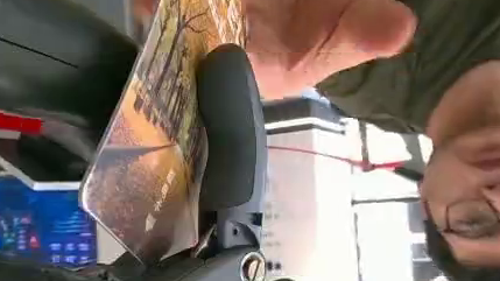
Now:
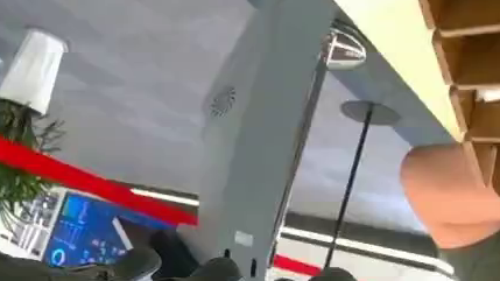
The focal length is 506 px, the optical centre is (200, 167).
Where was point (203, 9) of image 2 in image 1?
out of view
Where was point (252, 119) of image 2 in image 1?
out of view
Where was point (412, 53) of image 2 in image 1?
out of view
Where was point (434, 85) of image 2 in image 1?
out of view
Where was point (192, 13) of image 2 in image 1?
out of view
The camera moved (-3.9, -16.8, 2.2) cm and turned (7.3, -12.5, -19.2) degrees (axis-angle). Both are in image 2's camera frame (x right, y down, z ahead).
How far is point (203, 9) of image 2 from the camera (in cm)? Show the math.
Same point in image 1: out of view, so can't triangulate
Depth ≈ 204.1 cm
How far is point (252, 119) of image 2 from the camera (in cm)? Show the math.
Same point in image 1: out of view, so can't triangulate
Depth ≈ 131.9 cm
